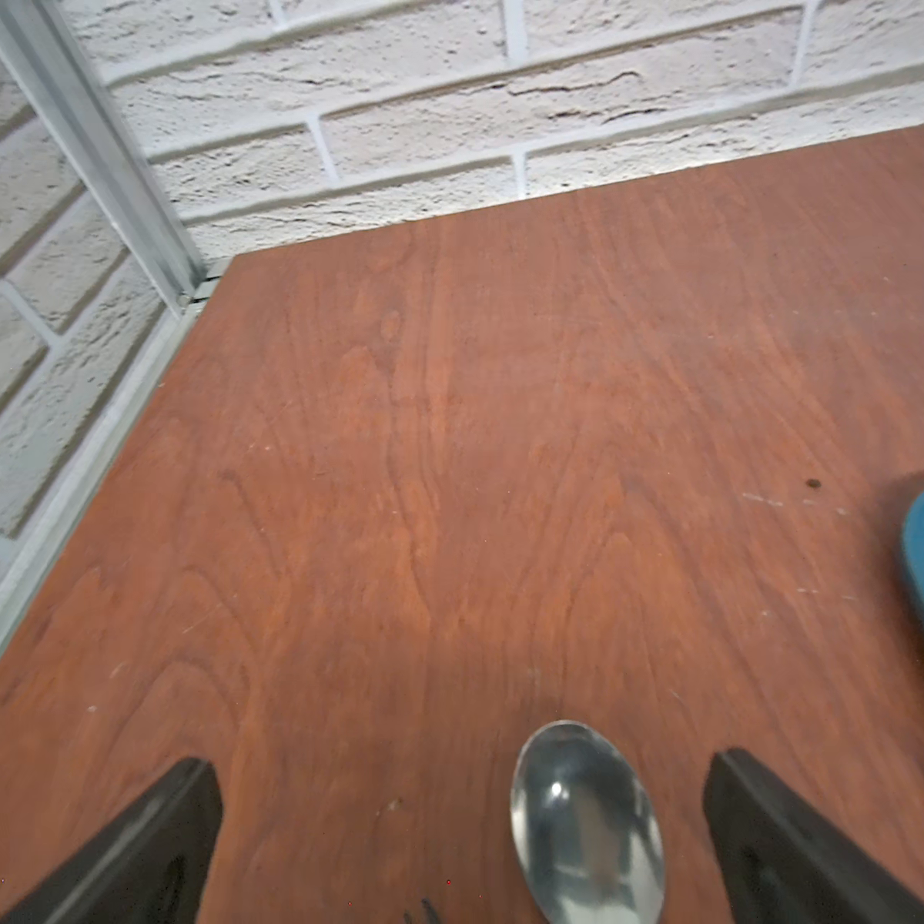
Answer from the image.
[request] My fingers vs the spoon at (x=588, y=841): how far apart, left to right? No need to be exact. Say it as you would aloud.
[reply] three centimetres to the right
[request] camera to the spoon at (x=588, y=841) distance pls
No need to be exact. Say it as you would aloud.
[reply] twelve centimetres
